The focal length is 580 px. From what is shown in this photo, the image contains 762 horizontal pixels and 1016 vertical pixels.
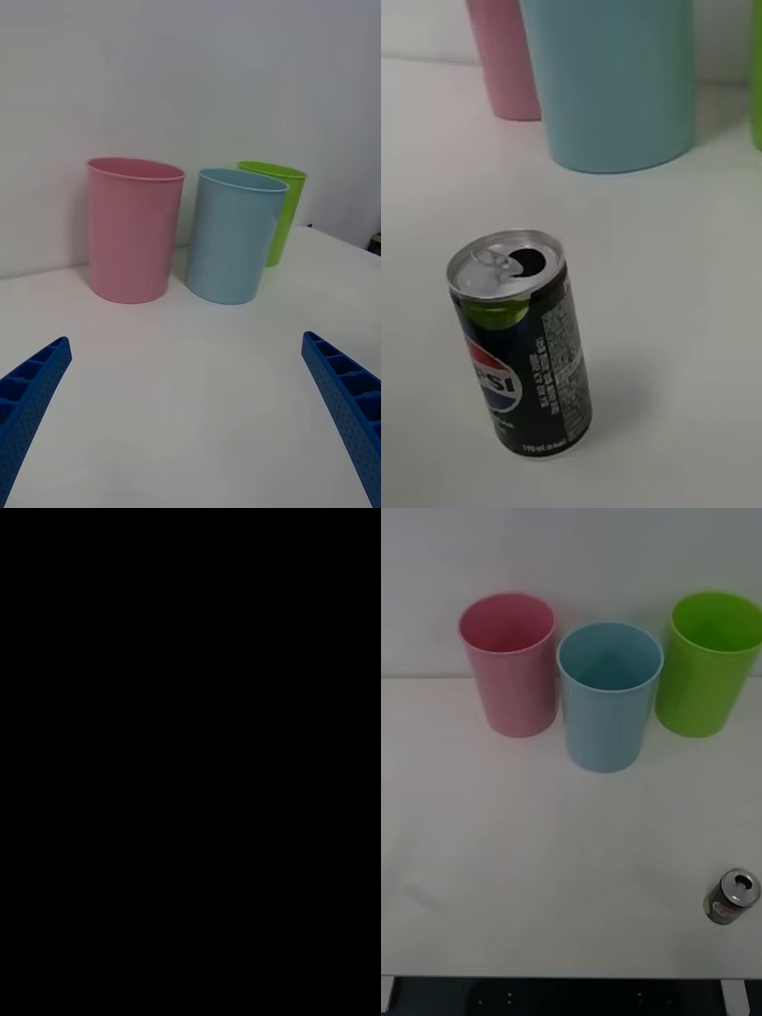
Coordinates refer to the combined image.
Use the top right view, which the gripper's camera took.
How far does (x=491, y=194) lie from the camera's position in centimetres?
53.8

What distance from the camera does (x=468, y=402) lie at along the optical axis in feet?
1.055

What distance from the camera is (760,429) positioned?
0.281 m

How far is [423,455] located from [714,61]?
22.66 inches

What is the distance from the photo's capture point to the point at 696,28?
68.7 cm

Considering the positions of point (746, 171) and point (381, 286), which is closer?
point (381, 286)

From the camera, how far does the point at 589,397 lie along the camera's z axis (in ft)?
0.962

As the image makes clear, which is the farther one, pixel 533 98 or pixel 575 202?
pixel 533 98

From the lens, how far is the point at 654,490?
0.853 feet

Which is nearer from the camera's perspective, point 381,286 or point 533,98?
point 381,286

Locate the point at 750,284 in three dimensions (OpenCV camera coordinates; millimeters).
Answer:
(116, 20, 376)

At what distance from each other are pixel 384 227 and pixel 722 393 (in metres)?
0.338

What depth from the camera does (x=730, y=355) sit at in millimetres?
326

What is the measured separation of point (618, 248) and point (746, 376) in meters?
0.153

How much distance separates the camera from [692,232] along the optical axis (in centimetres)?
43.9

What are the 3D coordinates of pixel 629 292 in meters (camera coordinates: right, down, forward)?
(0.038, 0.026, 0.386)

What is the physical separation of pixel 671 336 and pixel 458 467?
0.469ft
